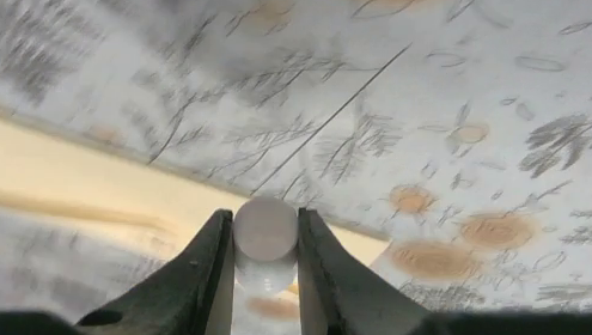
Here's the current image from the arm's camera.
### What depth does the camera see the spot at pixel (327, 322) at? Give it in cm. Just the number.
7.3

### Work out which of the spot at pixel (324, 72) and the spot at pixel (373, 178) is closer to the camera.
spot at pixel (324, 72)

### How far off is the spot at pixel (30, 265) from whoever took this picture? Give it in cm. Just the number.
40.8

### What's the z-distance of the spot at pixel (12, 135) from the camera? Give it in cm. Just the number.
23.6

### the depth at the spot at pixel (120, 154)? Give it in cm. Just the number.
23.0

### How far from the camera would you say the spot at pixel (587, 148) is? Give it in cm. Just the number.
16.5

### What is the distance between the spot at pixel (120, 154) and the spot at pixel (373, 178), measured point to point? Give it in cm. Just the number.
11.3

